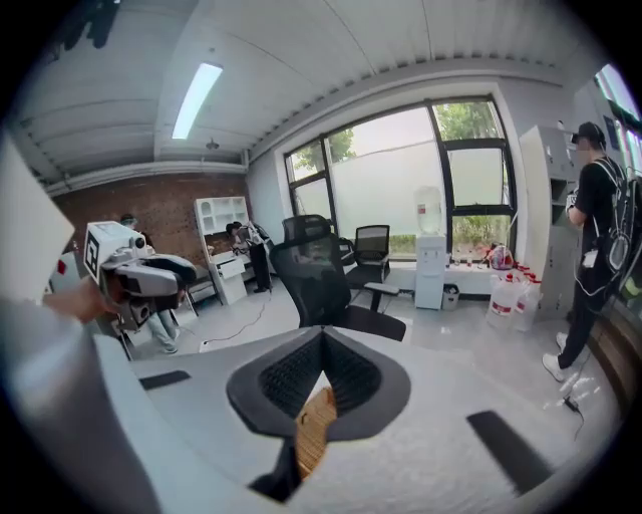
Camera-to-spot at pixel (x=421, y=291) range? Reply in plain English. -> The spot at pixel (x=421, y=291) lies at roughly 1.54 m from the camera.
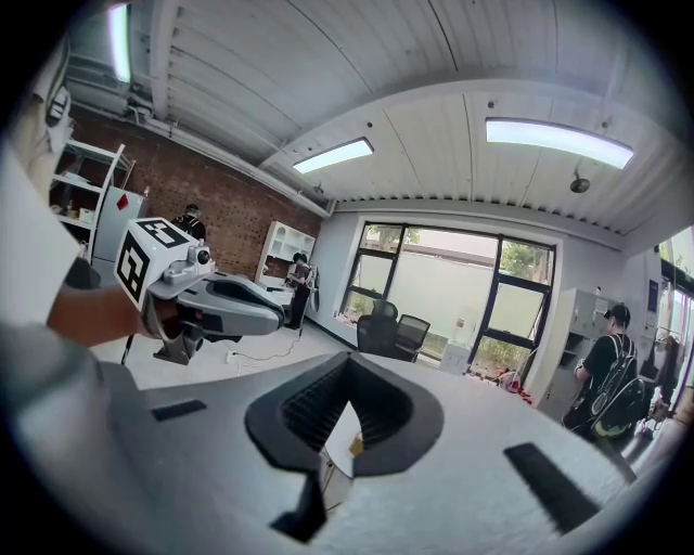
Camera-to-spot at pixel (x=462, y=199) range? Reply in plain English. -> The spot at pixel (x=462, y=199) lies at roughly 2.17 m from the camera.
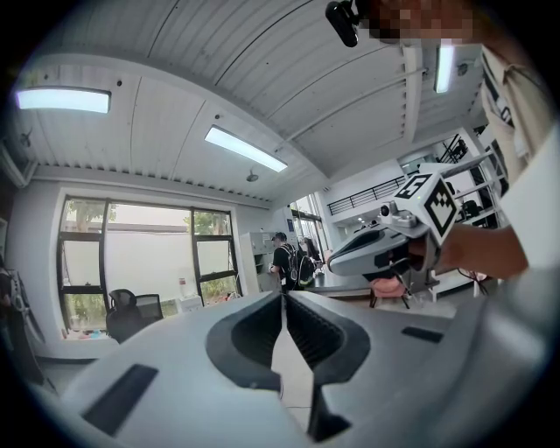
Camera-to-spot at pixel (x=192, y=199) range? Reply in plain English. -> The spot at pixel (x=192, y=199) lies at roughly 2.37 m from the camera.
